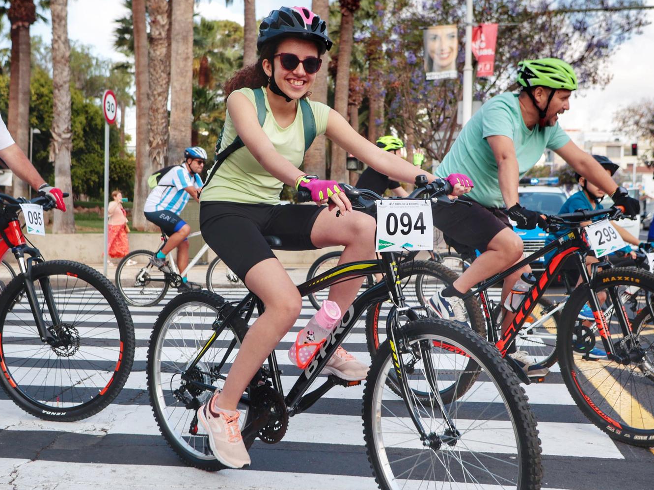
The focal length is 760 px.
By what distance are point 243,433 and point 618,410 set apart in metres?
2.25

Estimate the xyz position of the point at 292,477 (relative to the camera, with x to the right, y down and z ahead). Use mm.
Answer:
(-153, 1036, 3379)

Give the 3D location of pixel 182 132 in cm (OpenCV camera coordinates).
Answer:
(-328, -255, 1705)

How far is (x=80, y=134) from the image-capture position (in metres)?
46.1

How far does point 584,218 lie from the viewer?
411 cm

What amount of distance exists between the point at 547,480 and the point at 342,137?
1.78m

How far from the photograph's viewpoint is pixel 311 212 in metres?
3.29

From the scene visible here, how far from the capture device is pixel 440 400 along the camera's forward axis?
8.61 feet

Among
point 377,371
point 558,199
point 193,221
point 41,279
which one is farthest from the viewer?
point 193,221

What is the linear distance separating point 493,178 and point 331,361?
2.07 meters

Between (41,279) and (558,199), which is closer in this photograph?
(41,279)

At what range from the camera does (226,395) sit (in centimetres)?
310

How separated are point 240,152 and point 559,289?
2920mm

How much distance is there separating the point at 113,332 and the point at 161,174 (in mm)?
5995

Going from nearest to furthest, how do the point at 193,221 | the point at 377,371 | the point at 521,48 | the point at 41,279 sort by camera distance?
the point at 377,371
the point at 41,279
the point at 193,221
the point at 521,48

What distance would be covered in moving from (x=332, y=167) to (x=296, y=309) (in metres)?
27.3

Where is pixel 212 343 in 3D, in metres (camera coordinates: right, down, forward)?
(-0.52, 0.45, 3.44)

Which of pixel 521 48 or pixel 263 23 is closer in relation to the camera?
pixel 263 23

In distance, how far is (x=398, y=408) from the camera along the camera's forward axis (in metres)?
2.69

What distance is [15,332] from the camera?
4037 mm

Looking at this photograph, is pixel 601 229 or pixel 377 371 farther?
pixel 601 229

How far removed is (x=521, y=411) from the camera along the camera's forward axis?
7.69ft

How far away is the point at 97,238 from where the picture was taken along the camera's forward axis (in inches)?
566
